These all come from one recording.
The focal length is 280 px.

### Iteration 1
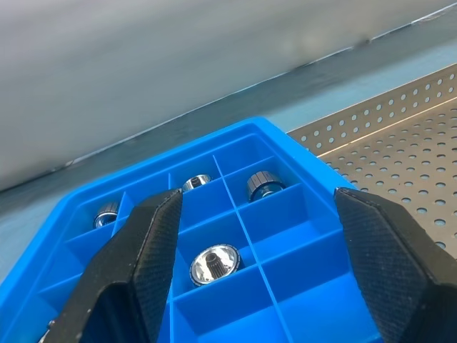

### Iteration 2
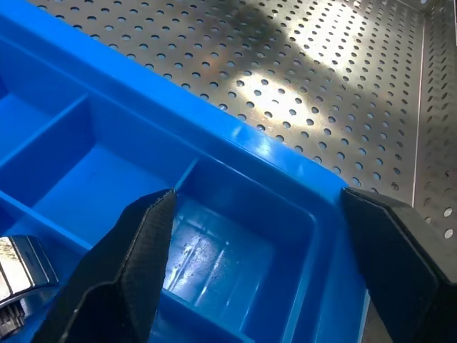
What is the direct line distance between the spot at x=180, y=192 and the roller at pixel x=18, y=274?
About 6.4 cm

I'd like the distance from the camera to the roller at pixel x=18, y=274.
About 8.6 cm

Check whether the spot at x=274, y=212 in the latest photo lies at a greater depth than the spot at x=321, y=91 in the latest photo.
No

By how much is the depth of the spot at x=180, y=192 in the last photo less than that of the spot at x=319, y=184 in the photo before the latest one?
3.8 cm

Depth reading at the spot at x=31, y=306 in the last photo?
About 9.5 cm

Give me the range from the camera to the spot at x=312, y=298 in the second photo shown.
About 9.2 cm

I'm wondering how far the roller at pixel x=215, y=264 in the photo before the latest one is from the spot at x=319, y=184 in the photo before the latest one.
About 7.9 cm

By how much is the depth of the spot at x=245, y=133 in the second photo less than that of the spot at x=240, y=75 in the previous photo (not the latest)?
48.9 cm

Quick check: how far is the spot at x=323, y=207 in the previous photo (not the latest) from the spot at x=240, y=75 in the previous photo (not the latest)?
About 48.6 cm

